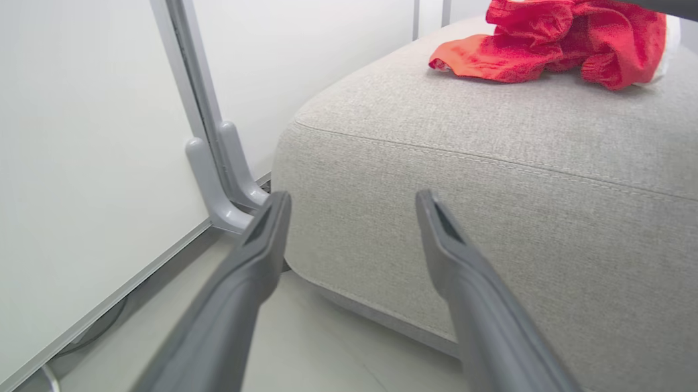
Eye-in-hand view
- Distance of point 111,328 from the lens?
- Depth: 56.4 centimetres.
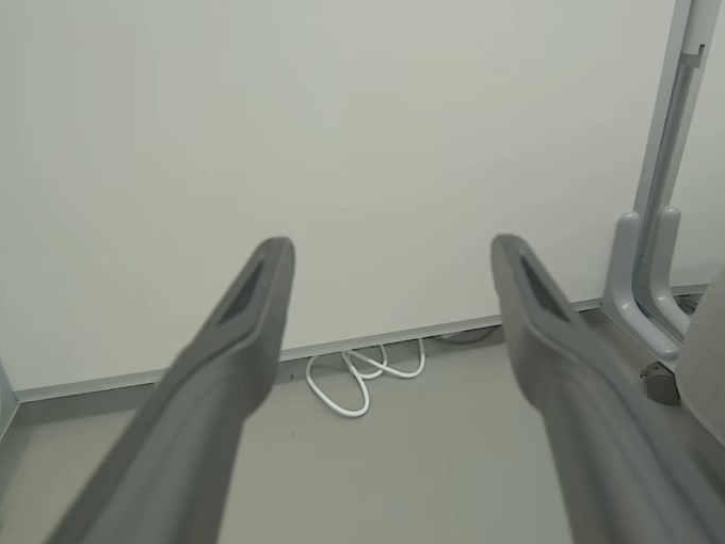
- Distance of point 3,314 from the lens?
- Depth: 70.3 centimetres.
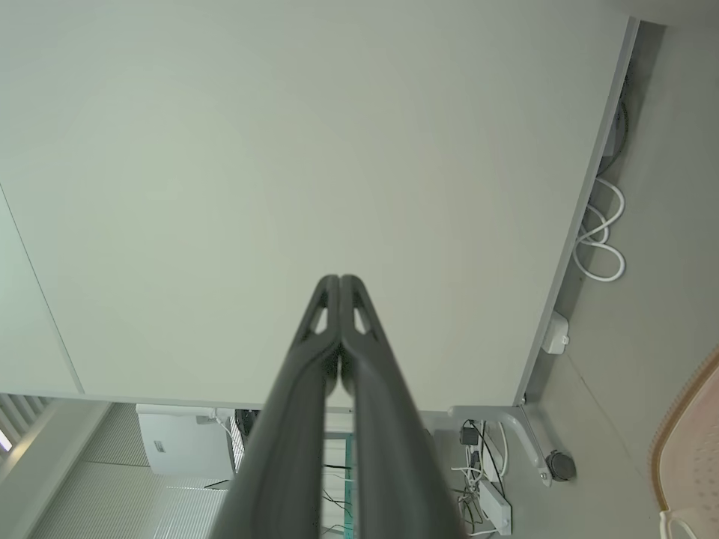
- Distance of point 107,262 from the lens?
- Depth: 76.1 centimetres.
